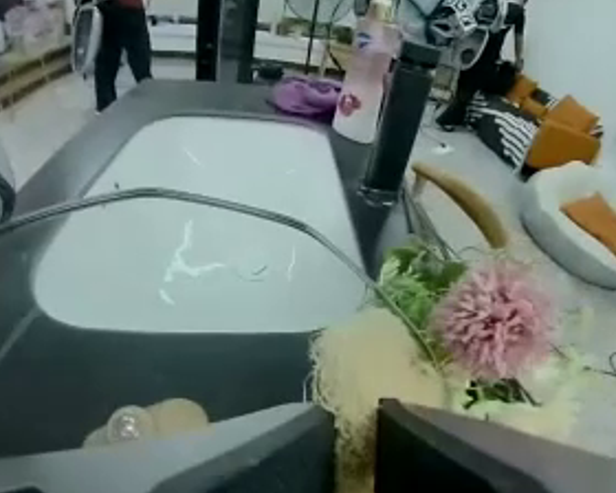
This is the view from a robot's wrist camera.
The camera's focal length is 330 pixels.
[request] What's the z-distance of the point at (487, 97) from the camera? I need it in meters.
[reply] About 3.016 m
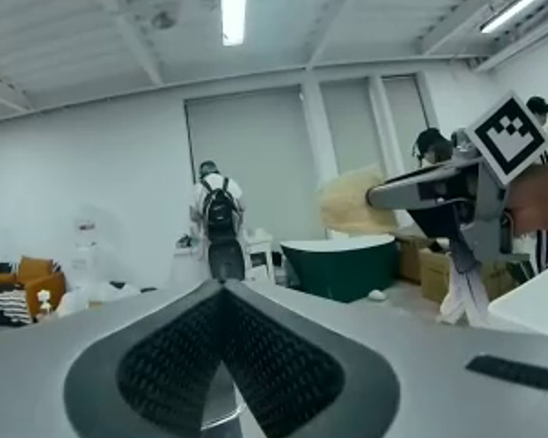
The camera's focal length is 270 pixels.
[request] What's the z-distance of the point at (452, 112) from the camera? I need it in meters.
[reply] About 3.715 m
